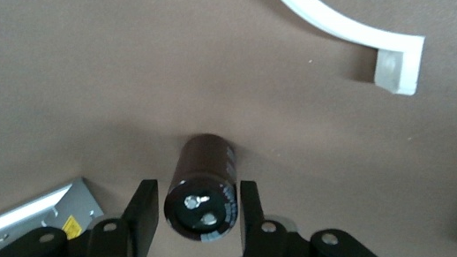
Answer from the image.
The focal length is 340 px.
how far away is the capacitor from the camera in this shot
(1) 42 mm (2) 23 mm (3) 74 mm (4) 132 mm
4
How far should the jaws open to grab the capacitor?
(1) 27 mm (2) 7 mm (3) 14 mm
1
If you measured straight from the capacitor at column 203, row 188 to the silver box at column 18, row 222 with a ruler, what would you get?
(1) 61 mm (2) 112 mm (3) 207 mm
2
